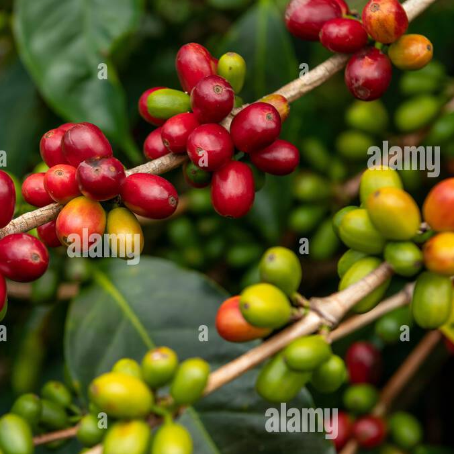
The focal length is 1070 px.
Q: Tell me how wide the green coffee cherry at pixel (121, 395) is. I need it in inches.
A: In reality, the green coffee cherry at pixel (121, 395) is 0.4 inches wide.
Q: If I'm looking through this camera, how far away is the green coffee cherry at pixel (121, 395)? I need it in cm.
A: The estimated depth of the green coffee cherry at pixel (121, 395) from the camera is 24.7 centimeters.
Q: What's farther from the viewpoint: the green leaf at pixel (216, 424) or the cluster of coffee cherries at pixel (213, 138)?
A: Of the two, the green leaf at pixel (216, 424) and the cluster of coffee cherries at pixel (213, 138), the farther is the green leaf.
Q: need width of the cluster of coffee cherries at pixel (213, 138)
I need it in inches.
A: To grasp the cluster of coffee cherries at pixel (213, 138), the gripper must open about 1.5 inches.
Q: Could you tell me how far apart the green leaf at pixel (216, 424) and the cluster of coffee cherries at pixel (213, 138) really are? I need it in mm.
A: The direct distance between the green leaf at pixel (216, 424) and the cluster of coffee cherries at pixel (213, 138) works out to 93 millimeters.
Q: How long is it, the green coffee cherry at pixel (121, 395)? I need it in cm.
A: A ruler laid along the green coffee cherry at pixel (121, 395) would read about 1.5 centimeters.
